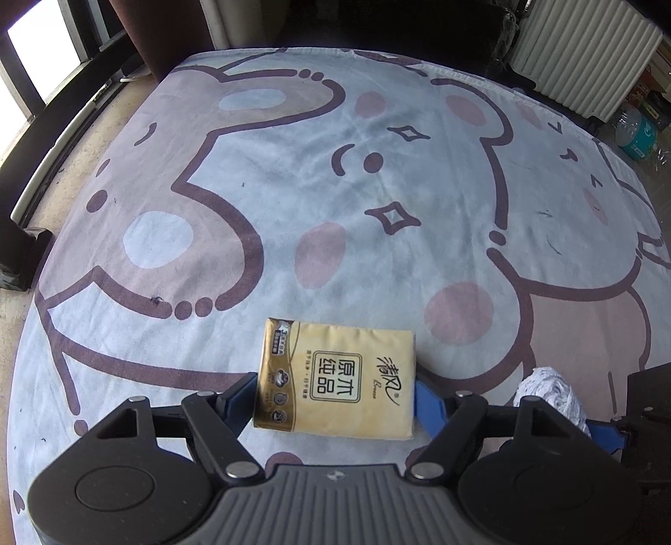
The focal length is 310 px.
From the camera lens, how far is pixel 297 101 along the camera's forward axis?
9.77 inches

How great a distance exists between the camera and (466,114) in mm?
258

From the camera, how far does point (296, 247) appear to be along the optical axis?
19.2 cm

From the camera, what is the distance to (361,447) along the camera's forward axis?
155 millimetres

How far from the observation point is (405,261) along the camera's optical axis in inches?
7.58

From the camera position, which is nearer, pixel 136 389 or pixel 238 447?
pixel 238 447

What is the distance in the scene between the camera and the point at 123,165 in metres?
0.22

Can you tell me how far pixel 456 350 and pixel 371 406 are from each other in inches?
2.95

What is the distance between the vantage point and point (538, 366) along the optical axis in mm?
174

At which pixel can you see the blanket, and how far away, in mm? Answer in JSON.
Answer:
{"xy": [294, 201], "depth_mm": 205}

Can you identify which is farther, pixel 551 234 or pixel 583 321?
pixel 551 234

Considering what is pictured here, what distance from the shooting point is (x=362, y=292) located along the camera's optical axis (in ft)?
0.60

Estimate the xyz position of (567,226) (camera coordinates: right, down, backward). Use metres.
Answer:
(0.212, -0.071, -0.219)

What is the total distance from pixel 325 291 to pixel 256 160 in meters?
0.12

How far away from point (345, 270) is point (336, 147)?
4.37 inches

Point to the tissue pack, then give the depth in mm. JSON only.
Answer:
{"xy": [336, 382], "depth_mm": 132}

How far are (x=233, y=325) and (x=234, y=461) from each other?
0.12 meters

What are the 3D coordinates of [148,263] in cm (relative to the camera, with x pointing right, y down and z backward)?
(-12.8, -2.9, -18.7)

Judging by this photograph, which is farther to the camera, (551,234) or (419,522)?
(551,234)
